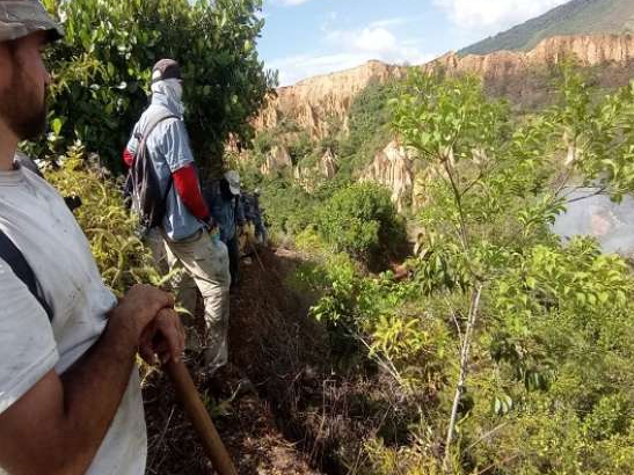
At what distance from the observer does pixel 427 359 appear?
561cm

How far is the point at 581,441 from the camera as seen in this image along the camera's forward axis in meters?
6.65

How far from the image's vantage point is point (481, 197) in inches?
128

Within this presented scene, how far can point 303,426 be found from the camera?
372cm

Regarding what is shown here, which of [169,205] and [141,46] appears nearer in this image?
[169,205]

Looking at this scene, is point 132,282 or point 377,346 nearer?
point 132,282

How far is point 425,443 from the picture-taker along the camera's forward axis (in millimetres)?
4182

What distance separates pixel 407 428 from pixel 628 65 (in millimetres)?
56266

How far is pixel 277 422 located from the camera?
3.57 metres

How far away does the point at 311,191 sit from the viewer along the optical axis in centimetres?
3677

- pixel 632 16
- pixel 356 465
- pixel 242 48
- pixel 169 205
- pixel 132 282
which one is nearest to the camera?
pixel 132 282

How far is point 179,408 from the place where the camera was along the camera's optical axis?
2795 mm

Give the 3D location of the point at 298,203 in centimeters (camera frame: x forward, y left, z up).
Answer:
(3255, 130, 232)

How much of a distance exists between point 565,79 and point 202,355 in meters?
2.93

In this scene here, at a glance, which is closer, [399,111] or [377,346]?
[399,111]

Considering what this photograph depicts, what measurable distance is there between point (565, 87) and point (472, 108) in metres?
0.50

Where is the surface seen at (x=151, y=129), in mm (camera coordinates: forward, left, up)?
(3046, 1077, 704)

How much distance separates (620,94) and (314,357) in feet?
11.2

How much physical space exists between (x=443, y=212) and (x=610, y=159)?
105 cm

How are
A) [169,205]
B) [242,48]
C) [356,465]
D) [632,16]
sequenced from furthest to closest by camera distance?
[632,16], [242,48], [356,465], [169,205]

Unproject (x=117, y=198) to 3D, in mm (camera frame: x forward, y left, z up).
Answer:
(3287, 1403, 274)

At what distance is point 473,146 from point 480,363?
8.85 feet

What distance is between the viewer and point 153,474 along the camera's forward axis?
248cm
